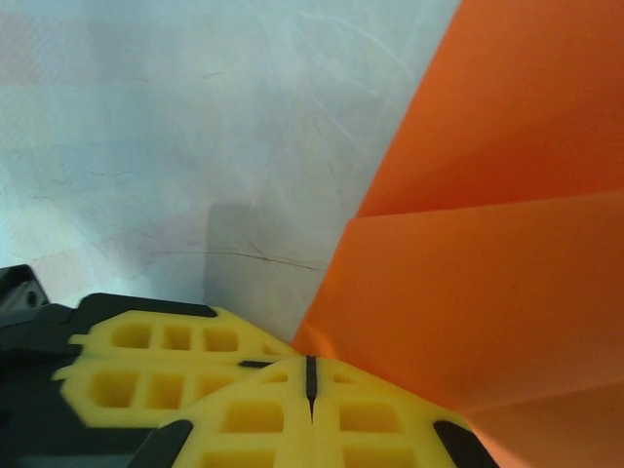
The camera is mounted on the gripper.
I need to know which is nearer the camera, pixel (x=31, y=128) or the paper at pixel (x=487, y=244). the paper at pixel (x=487, y=244)
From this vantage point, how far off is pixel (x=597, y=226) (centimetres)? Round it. 6 centimetres
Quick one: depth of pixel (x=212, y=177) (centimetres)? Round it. 12 centimetres
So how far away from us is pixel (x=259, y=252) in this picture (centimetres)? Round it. 12 centimetres
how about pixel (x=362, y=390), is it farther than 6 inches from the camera no
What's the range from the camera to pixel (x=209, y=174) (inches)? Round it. 5 inches
